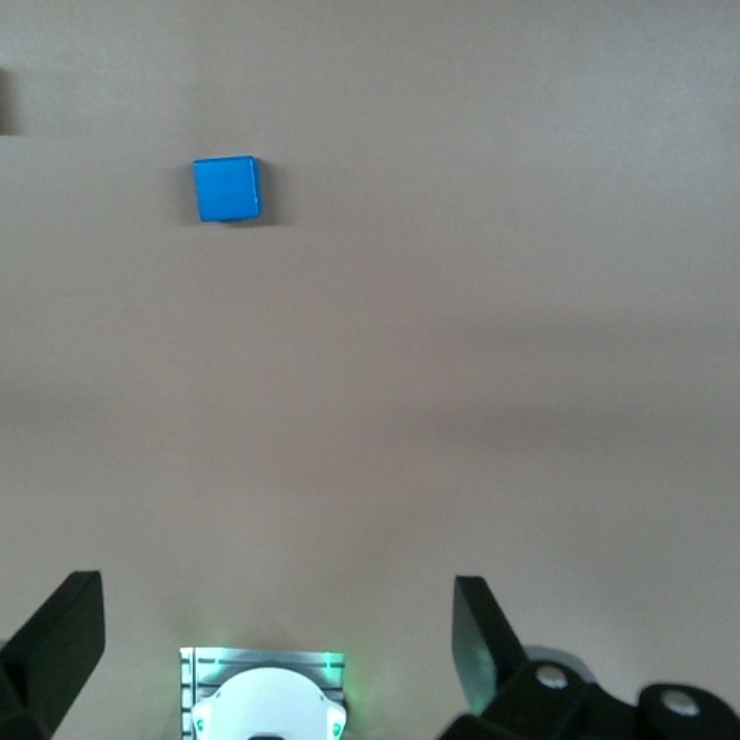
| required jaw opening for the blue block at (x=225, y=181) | 0.05 meters. |
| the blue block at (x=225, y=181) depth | 0.49 meters. |
